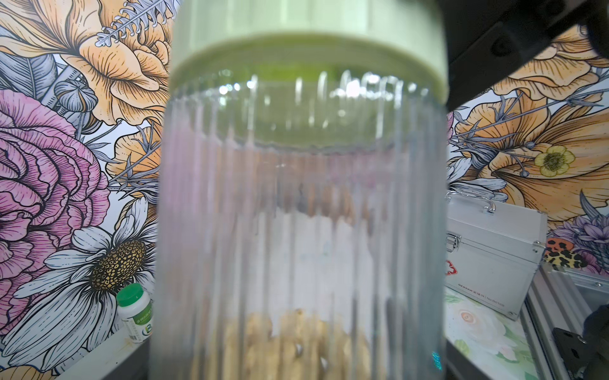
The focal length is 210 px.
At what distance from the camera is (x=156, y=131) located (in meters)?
0.482

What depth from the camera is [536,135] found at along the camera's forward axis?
0.479 metres

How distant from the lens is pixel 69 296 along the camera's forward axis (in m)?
0.390

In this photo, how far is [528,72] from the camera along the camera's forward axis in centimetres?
45.5

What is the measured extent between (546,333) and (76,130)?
2.970ft

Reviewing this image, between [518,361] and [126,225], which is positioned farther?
[126,225]

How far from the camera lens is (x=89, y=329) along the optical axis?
1.381 feet

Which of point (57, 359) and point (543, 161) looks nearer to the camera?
point (57, 359)

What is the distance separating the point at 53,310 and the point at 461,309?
2.548ft

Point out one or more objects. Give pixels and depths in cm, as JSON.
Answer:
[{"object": "metal case", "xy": [494, 250], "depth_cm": 41.6}]

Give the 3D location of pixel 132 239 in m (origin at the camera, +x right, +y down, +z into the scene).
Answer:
(-0.360, 0.115, 0.465)

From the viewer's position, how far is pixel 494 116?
1.667 feet

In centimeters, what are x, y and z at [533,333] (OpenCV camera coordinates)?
(43.3, 25.8, 39.3)

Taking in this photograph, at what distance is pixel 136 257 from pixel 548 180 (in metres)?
0.951

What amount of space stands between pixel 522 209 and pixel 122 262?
874 millimetres

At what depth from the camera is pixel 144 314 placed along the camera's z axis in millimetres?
413

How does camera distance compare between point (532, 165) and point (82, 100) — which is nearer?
point (82, 100)

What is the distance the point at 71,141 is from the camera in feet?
1.214
